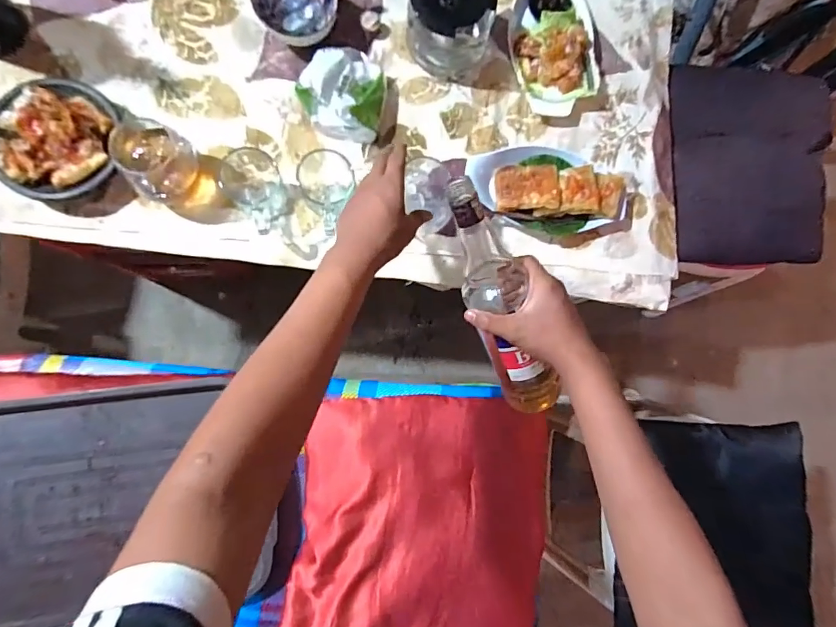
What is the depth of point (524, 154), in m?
0.637
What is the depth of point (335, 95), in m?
0.583
